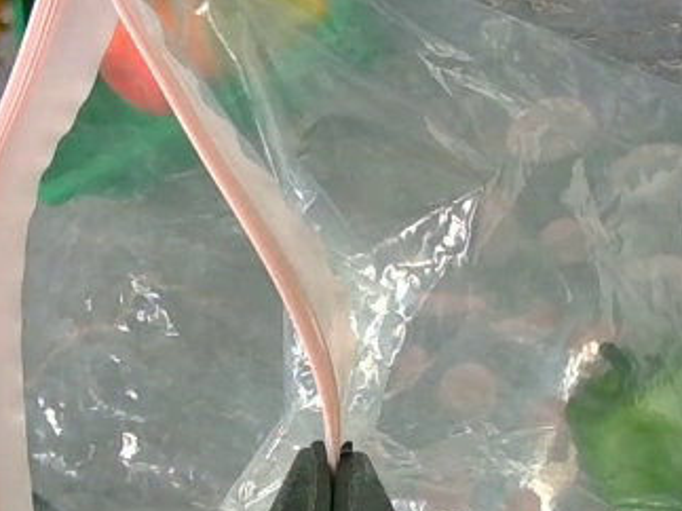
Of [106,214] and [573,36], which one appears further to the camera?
[106,214]

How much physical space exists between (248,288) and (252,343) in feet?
0.108

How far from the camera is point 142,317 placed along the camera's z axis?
1.769ft

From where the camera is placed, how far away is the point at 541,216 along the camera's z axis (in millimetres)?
378

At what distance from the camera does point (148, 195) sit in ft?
1.814

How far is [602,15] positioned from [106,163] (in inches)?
10.96

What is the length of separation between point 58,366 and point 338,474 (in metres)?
0.499

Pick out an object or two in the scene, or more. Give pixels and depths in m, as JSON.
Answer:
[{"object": "green pepper", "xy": [678, 459], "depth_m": 0.314}]

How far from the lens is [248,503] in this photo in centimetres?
46.0

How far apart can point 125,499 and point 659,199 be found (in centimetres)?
37.0

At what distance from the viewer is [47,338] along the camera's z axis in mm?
595

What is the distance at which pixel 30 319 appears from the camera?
0.609 metres

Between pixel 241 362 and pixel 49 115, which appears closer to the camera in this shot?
pixel 49 115

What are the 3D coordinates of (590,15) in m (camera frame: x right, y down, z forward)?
(0.115, -0.110, 0.396)

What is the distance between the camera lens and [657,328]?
34.0 centimetres

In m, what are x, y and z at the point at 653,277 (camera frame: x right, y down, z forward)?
(0.132, 0.010, 0.350)

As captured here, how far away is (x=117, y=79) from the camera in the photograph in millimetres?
485

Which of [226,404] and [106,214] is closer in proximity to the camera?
[226,404]
